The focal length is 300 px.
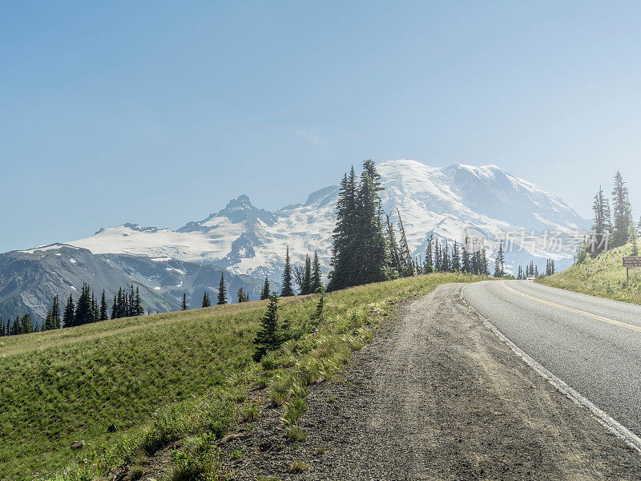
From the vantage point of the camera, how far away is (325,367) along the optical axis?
830cm

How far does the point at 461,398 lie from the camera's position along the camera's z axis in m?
5.82

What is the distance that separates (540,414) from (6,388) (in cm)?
2750

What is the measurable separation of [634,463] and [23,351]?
3475 cm

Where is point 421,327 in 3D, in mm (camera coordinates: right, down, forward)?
(3826, 3282, 11391)

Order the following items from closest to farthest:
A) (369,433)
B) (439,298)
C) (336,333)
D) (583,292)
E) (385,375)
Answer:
1. (369,433)
2. (385,375)
3. (336,333)
4. (439,298)
5. (583,292)

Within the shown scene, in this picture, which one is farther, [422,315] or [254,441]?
[422,315]

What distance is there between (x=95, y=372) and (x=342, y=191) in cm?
3338

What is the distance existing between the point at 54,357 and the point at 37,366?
4.58ft

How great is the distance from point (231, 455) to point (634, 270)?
117ft

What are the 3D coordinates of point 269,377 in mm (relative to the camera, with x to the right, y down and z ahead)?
(-1719, 4616, 10195)

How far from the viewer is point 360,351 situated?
372 inches

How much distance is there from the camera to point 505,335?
9766 mm

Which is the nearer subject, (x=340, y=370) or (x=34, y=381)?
(x=340, y=370)

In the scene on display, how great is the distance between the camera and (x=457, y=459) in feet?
13.6

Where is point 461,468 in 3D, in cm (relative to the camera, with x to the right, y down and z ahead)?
(185, 300, 397)

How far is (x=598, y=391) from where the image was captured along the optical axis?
5578mm

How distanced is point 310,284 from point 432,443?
5931 cm

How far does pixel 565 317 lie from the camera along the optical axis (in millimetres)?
11719

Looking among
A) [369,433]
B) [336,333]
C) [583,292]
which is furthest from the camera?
[583,292]

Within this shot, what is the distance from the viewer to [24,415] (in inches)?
661

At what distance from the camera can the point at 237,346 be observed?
2319 cm
